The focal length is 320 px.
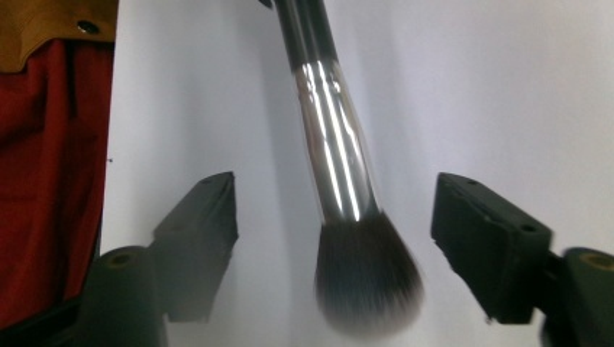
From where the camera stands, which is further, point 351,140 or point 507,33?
point 507,33

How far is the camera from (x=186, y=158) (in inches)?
6.50

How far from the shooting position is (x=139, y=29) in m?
0.173

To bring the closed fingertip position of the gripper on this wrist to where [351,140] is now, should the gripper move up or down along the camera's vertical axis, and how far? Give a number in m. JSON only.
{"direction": "up", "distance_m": 0.018}

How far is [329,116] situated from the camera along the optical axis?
10.7 centimetres

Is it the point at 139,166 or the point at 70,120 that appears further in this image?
the point at 70,120

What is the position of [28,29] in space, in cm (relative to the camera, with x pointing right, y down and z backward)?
(-20.2, -10.4, -22.7)

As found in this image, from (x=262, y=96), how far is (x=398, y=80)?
0.237 ft

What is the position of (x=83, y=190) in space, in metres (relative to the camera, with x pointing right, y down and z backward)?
(-0.162, 0.012, -0.226)

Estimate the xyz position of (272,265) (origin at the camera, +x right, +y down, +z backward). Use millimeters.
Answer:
(-17, 47, -159)

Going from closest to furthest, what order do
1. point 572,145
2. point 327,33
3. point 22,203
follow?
point 327,33 → point 572,145 → point 22,203

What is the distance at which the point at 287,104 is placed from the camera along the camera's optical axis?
16.6 cm

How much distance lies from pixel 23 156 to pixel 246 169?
0.171 m

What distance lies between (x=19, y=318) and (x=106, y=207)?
11.3 centimetres

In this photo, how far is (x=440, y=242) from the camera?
0.096 meters

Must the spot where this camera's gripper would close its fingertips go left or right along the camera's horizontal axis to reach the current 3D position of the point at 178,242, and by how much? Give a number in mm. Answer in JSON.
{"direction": "left", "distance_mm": 35}

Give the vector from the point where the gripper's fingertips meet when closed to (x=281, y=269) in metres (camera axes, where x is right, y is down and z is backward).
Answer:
(-0.021, 0.042, -0.046)

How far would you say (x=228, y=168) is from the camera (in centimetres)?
16.4

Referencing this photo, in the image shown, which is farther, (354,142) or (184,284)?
(354,142)

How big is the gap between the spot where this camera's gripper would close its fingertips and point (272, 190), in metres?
0.056

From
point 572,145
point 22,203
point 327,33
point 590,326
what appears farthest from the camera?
point 22,203

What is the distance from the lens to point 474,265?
0.079m

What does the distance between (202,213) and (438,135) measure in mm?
130

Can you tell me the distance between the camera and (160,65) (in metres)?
0.171

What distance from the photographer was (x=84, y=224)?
22.6 cm

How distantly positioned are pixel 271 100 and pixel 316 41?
73mm

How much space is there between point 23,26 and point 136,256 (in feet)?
0.884
